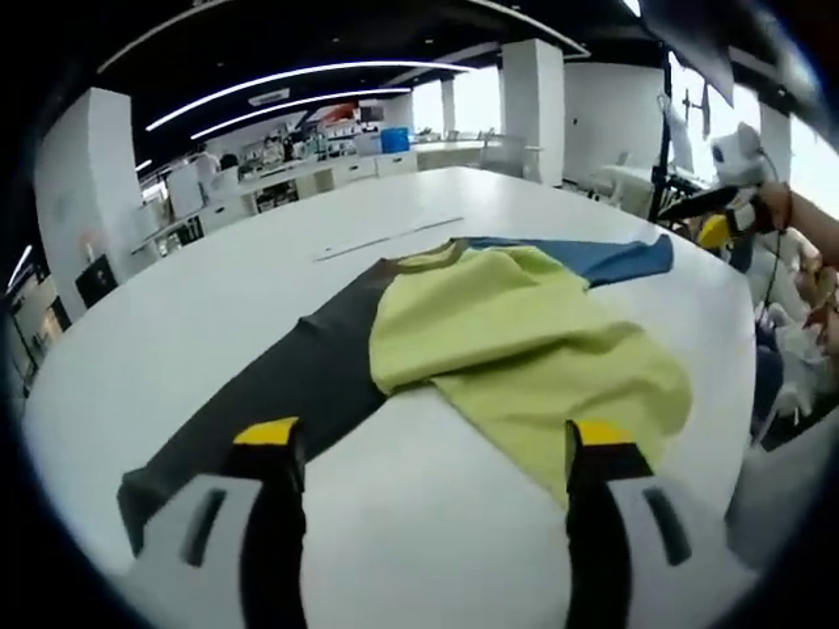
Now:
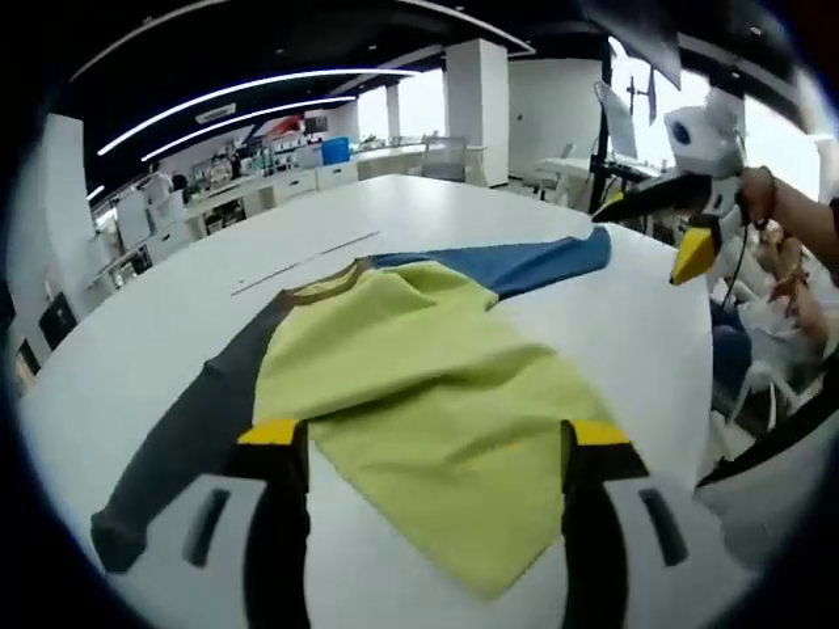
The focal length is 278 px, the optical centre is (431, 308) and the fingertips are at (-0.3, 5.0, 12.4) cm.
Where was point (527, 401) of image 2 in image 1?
[630, 368]
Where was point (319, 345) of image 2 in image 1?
[434, 309]
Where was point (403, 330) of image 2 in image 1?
[515, 303]
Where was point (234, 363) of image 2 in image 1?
[334, 321]
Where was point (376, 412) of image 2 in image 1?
[503, 369]
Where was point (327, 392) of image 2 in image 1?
[448, 351]
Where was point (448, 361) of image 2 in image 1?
[563, 329]
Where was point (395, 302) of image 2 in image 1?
[506, 277]
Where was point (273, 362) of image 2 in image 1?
[387, 321]
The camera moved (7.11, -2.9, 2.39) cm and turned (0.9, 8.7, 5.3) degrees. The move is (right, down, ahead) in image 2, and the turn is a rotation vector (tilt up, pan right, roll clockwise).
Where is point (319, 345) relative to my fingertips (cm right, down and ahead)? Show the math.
In image 1: (434, 309)
Lens distortion: too large to triangulate
Depth ≈ 25.0 cm
Right of the camera ≈ -10.8 cm
Down from the camera ≈ 3.5 cm
Offset = (right, down, depth) - fingertips = (-10.8, 3.5, 25.0) - (-0.3, 5.0, 12.4) = (-10.5, -1.5, 12.6) cm
Between the fingers? no
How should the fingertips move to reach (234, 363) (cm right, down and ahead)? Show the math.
In image 1: (334, 321)
Lens distortion: too large to triangulate
Depth ≈ 23.8 cm
Right of the camera ≈ -21.2 cm
Down from the camera ≈ 5.9 cm
Offset = (right, down, depth) - fingertips = (-21.2, 5.9, 23.8) - (-0.3, 5.0, 12.4) = (-20.9, 0.9, 11.4) cm
Between the fingers? no
